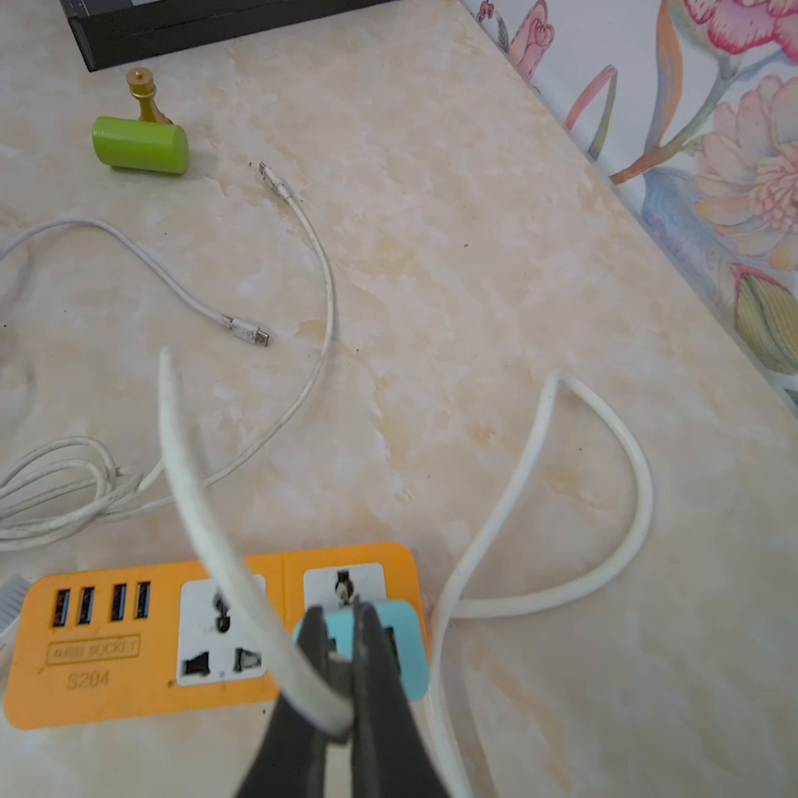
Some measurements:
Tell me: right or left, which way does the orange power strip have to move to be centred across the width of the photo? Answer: right
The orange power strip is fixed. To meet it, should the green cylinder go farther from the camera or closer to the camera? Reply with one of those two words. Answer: closer
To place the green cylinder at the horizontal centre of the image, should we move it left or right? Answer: right
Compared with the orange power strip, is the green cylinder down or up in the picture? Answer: up
